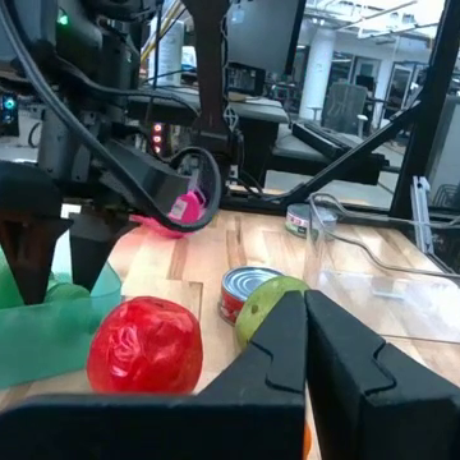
What two moves in the plane at right angles to the fingers would put the TCP in line with the apple near [146, 345]? Answer in centimetres. Format: JSON Positive means right and up.
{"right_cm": -9, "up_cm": -10}
How far to go forward till I'm level with the apple near [146, 345]? Answer in centimetres. Format: JSON
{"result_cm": 13}
